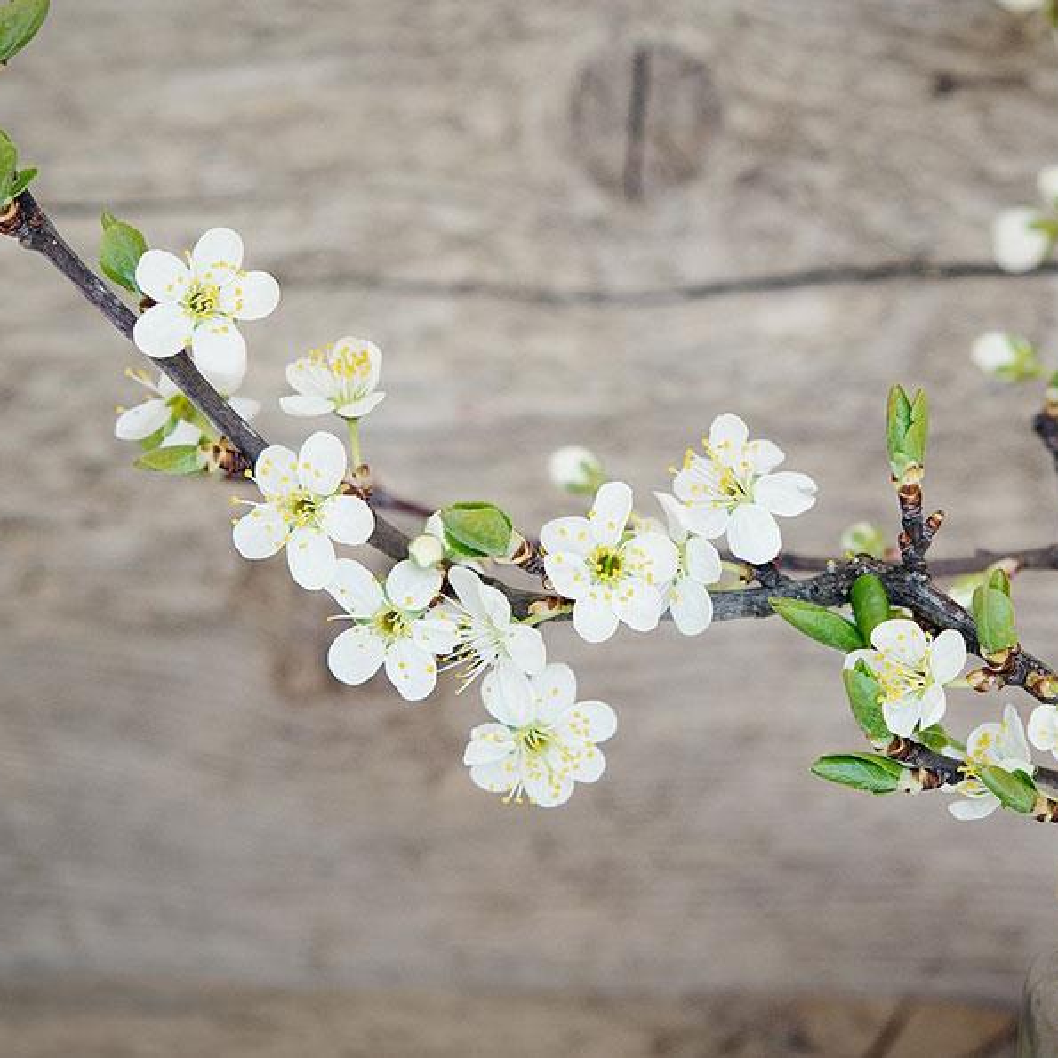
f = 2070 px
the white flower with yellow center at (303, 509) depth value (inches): 13
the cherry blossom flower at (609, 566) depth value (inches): 13
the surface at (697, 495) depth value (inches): 13
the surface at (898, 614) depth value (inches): 13
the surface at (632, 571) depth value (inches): 12
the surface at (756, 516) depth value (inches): 13
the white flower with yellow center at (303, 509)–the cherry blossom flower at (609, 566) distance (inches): 2
